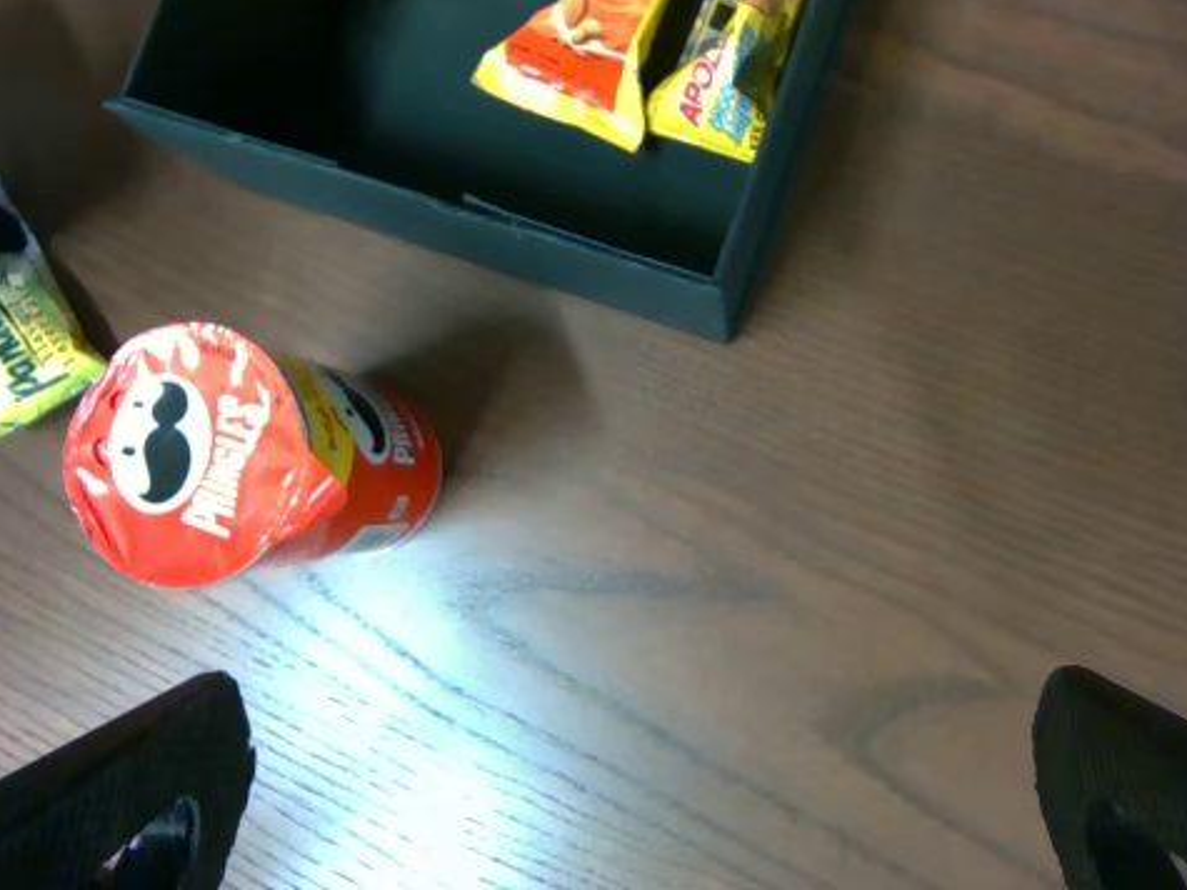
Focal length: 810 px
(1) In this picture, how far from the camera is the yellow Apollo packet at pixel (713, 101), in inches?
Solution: ~10.6in.
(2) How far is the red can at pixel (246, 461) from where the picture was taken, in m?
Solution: ~0.212m.
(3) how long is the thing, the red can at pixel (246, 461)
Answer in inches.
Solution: ~4.2in.
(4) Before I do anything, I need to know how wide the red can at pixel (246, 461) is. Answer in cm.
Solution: ~6.2cm.
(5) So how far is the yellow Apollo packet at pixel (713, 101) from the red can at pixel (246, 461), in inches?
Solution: ~7.3in.
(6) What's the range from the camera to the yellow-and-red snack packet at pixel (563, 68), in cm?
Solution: ~28.1cm.
